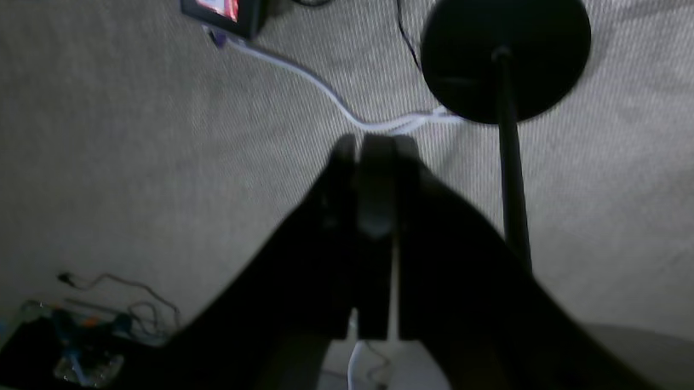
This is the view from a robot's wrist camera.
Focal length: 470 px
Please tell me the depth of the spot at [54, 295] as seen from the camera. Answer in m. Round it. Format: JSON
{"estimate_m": 1.42}

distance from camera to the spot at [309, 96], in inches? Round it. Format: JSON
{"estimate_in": 29}

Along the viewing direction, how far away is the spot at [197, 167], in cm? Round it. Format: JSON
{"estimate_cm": 90}

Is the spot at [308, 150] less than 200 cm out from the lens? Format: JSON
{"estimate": true}

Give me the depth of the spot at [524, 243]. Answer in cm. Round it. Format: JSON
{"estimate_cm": 34}

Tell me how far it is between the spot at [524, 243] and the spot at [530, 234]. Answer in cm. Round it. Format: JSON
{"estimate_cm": 54}

